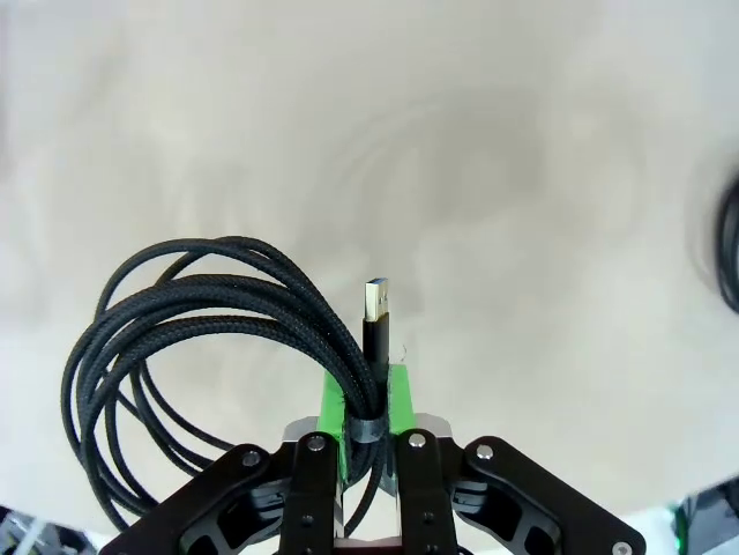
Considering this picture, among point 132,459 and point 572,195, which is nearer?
point 572,195

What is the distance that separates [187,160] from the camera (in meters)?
0.207

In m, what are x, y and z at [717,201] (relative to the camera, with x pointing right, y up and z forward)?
(0.238, 0.057, 0.209)

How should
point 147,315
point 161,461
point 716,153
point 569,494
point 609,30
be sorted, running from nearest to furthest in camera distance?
point 569,494 → point 147,315 → point 609,30 → point 716,153 → point 161,461

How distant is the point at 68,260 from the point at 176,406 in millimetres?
125

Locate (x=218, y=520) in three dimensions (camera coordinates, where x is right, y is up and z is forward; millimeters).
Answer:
(-36, -56, 84)

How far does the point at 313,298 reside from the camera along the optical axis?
4.94 inches

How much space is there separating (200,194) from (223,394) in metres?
0.131

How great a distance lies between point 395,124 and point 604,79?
0.124 metres

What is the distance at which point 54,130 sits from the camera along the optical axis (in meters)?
0.198

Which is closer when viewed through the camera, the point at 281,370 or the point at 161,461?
the point at 281,370

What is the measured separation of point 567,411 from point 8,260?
424 millimetres

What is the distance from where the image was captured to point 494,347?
24.6 centimetres

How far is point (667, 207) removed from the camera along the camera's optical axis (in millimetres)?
213

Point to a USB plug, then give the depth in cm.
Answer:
(378, 303), 13.0 cm

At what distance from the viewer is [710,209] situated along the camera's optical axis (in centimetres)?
21.2

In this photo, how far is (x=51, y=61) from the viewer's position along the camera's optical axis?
0.181 metres

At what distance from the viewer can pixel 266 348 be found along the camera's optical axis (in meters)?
0.247
